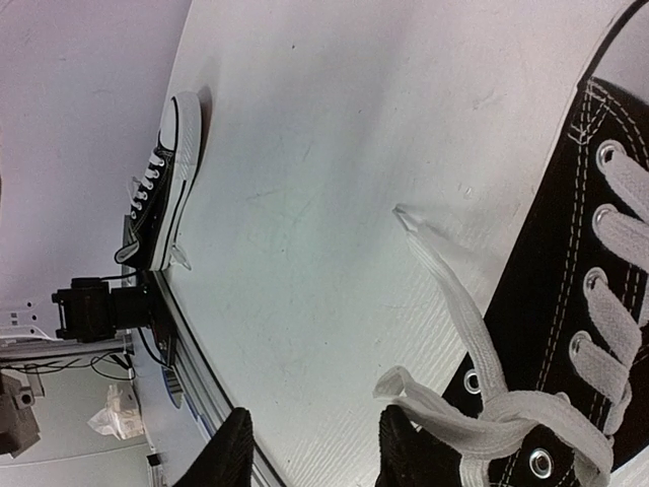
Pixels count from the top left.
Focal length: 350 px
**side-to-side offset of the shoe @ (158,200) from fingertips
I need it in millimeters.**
187 mm to the left

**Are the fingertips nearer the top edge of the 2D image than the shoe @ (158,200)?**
no

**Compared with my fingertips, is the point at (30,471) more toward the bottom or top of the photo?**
bottom

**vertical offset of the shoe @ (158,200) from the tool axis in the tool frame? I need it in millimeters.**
35 mm down

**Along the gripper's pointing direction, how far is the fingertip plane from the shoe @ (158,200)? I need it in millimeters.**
301 mm

